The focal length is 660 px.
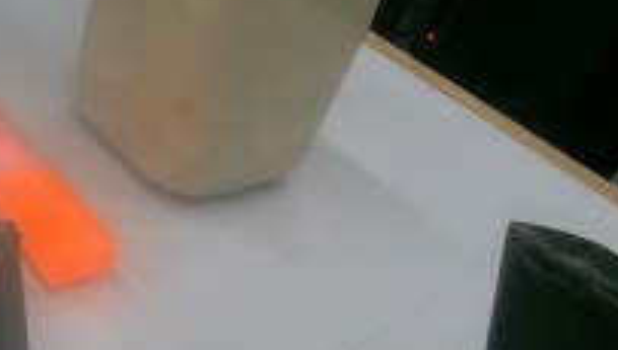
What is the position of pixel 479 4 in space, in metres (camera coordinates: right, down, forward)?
(0.445, -0.452, 1.924)

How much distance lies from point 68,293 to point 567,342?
0.464ft

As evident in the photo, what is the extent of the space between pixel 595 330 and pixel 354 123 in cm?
29.3

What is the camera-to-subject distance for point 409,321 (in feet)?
0.791

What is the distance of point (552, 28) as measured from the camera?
169.1cm

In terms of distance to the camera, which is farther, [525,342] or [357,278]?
[357,278]

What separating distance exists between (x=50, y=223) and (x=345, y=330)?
102mm

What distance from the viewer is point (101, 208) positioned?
0.222 metres

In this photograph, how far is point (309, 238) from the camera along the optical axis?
0.848 ft

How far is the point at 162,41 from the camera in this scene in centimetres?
21.5

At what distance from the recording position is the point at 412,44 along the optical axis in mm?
2063

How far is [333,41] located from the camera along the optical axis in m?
0.238

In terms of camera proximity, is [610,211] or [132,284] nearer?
[132,284]

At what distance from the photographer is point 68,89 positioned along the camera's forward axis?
280mm

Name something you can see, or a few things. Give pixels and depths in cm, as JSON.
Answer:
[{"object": "highlighter", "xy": [19, 184], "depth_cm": 19.1}, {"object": "cup", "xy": [232, 28], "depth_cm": 20.5}]

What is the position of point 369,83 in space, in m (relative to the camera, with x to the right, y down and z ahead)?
(0.036, -0.056, 0.432)

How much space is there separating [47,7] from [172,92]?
16.5 centimetres
